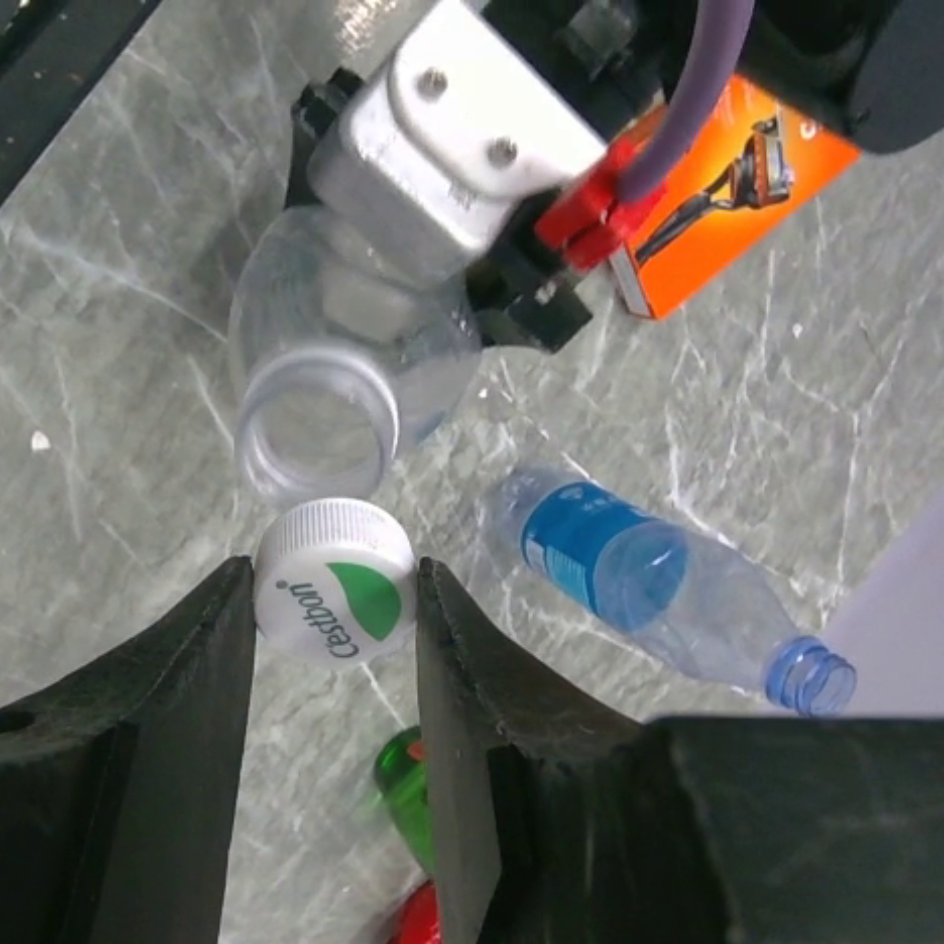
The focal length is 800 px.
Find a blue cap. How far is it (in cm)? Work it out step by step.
Position in the image: (811, 680)
Edge pixels: (773, 659), (849, 697)
Apparent span = √((849 - 773)² + (697 - 659)²) = 85 px
Actual span ≈ 3.4 cm
Distance from the camera = focal length · actual span / apparent span = 800 · 3.4 / 85 = 32.0 cm
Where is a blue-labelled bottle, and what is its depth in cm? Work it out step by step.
Position in the image: (698, 606)
Edge pixels: (641, 647), (703, 536)
Apparent span = √((703 - 641)² + (647 - 536)²) = 127 px
Actual span ≈ 6.2 cm
Distance from the camera = focal length · actual span / apparent span = 800 · 6.2 / 127 = 39.1 cm
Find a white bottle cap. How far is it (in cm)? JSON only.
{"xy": [335, 569], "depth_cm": 13.9}
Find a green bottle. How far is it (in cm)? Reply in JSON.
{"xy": [398, 767], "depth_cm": 51.4}
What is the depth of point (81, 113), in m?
0.33
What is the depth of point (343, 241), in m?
0.19
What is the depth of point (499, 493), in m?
0.50
